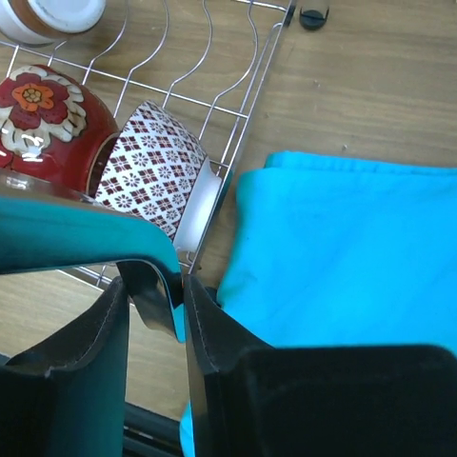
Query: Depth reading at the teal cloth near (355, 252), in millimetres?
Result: Its depth is about 280 millimetres.
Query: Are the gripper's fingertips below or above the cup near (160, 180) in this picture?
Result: The gripper's fingertips appear below the cup near (160, 180) in the picture.
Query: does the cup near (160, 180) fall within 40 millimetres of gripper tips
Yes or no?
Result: no
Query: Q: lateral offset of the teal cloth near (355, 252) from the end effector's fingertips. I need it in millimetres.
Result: Around 141 millimetres to the right.
